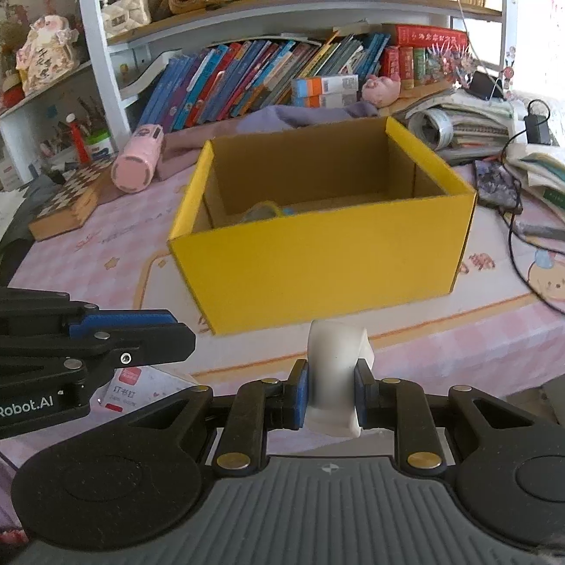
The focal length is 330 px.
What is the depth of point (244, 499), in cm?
4.4
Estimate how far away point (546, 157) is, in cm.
43.2
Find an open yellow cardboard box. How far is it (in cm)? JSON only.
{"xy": [322, 270], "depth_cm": 25.8}
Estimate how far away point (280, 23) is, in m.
0.66
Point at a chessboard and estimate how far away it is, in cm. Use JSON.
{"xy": [70, 196], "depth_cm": 48.5}
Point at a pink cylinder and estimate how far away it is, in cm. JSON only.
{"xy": [137, 159], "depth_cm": 48.9}
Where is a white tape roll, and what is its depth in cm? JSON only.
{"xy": [335, 370], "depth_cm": 13.4}
